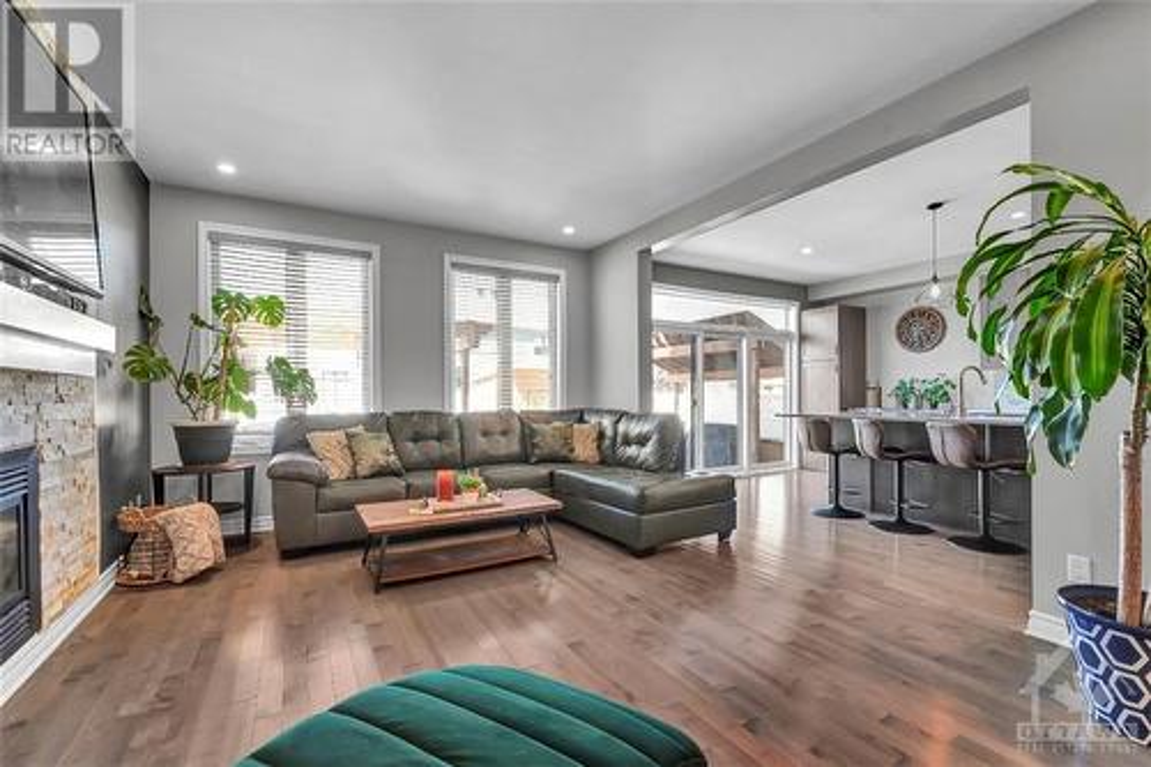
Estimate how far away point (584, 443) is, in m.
4.881
